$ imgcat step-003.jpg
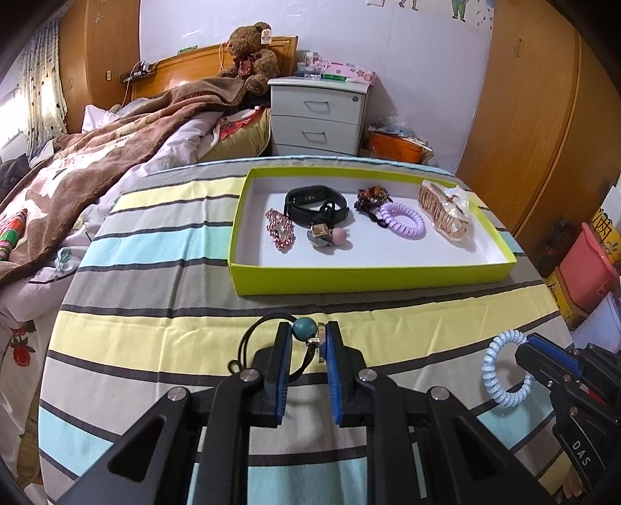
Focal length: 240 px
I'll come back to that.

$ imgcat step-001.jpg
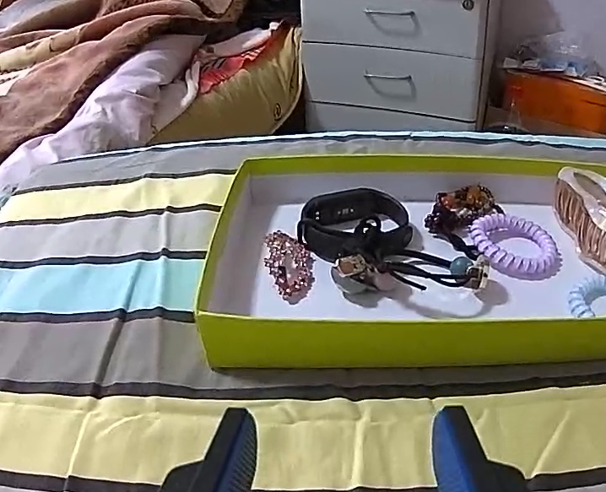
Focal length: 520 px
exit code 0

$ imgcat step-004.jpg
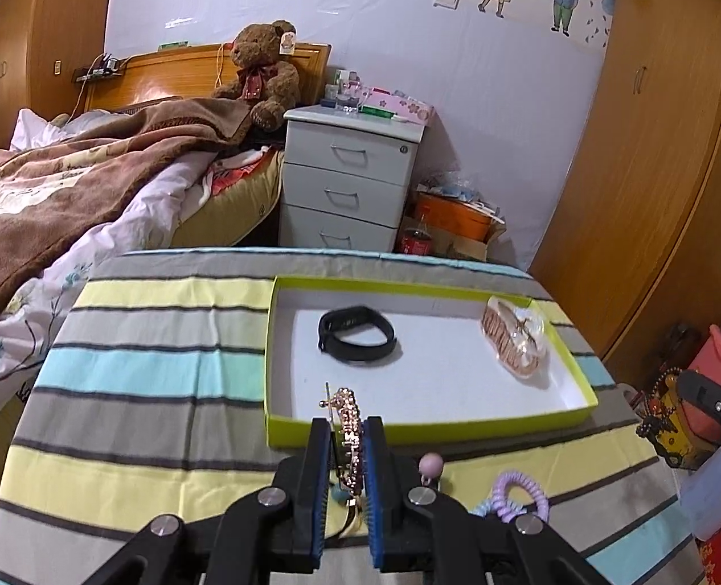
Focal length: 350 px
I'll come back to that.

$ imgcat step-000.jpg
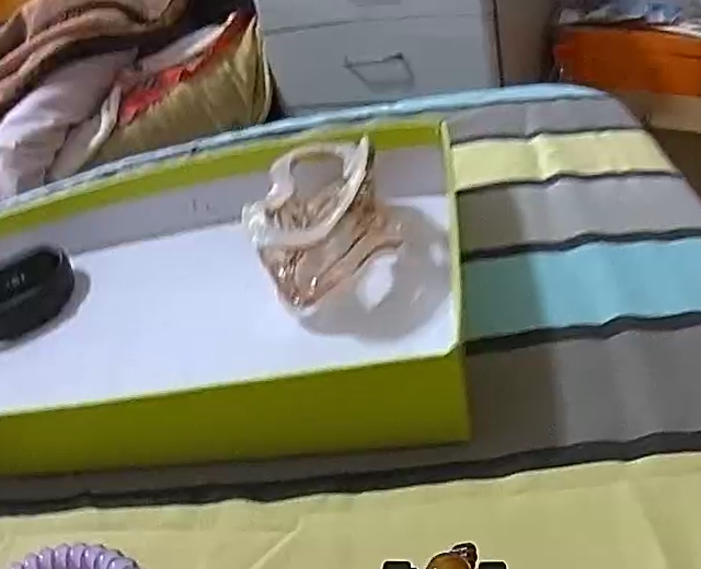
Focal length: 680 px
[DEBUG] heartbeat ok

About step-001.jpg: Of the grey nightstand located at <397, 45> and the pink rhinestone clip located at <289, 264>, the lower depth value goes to the pink rhinestone clip.
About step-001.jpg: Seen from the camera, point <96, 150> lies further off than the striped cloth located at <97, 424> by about 427 mm.
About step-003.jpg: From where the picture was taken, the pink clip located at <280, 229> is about 220 mm away.
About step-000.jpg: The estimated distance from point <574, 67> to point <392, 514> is 1078 mm.
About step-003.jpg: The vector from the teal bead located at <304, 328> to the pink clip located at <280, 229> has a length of 125 mm.
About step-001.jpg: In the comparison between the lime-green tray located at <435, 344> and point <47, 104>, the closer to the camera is the lime-green tray located at <435, 344>.
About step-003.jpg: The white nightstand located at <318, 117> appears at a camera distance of 830 mm.
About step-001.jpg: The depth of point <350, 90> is 1086 mm.
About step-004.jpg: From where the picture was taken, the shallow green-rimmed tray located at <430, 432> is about 211 mm away.
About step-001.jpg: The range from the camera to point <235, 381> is 228 mm.
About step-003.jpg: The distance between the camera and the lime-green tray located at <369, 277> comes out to 166 mm.
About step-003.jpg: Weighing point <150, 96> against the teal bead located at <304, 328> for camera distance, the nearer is the teal bead located at <304, 328>.
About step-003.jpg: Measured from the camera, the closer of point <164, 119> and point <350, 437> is point <350, 437>.
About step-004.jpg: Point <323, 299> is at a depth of 319 mm.
